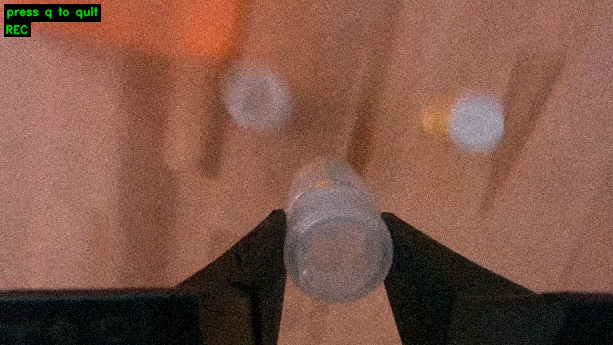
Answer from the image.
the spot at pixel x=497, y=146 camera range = 21.6 centimeters
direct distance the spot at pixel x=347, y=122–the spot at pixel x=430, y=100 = 5.9 centimeters
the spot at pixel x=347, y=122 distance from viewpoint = 22.0 centimeters
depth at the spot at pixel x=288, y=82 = 21.7 centimeters
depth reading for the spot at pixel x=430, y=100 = 21.4 centimeters
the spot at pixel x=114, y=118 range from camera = 22.8 centimeters
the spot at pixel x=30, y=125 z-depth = 23.3 centimeters
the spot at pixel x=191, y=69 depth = 21.9 centimeters
